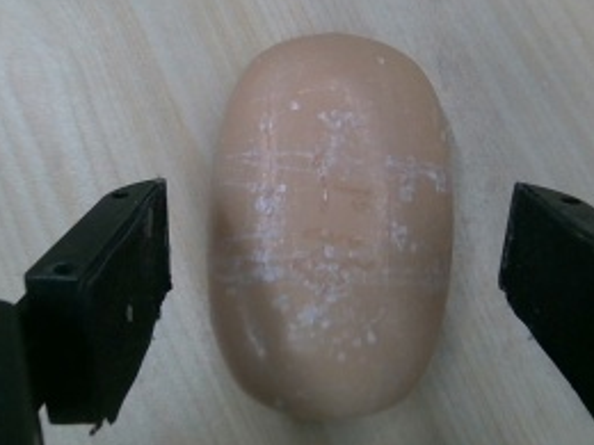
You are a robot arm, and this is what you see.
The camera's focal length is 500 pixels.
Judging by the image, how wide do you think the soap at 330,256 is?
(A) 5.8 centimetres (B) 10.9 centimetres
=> (A)
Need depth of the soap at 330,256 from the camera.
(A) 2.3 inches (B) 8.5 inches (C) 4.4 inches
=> (C)
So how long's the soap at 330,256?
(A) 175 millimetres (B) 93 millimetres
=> (B)
